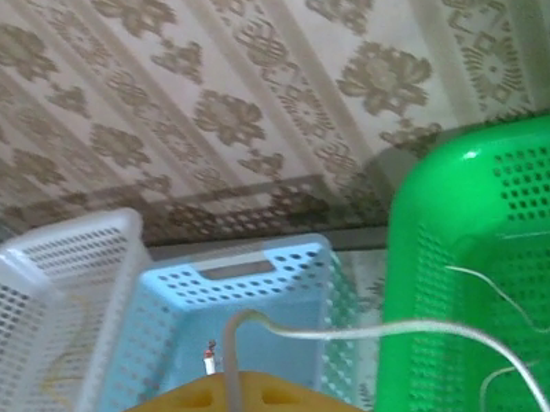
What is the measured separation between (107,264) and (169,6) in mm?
356

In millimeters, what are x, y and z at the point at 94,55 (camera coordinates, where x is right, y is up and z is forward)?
(-152, 127, 437)

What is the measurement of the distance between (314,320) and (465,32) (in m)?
0.273

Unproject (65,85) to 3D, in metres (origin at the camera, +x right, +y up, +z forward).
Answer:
(-0.193, 0.111, 0.478)

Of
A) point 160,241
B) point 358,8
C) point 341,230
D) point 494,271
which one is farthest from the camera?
point 160,241

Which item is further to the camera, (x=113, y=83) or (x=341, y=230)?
(x=341, y=230)

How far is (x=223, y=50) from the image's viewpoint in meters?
0.403

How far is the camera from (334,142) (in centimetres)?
46.4

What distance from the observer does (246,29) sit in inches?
15.09

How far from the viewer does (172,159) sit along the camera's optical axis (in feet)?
1.770

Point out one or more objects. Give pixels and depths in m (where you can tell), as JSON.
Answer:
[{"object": "whitish cable", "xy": [418, 326]}, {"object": "green basket", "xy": [446, 212], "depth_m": 0.419}]

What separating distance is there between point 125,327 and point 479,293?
0.306 metres

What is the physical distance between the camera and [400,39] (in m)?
0.363

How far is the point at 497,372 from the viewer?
387 millimetres

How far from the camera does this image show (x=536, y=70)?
36.3cm

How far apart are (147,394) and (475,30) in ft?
1.343

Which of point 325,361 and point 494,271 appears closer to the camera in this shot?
point 325,361

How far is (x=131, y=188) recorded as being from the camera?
0.606 metres
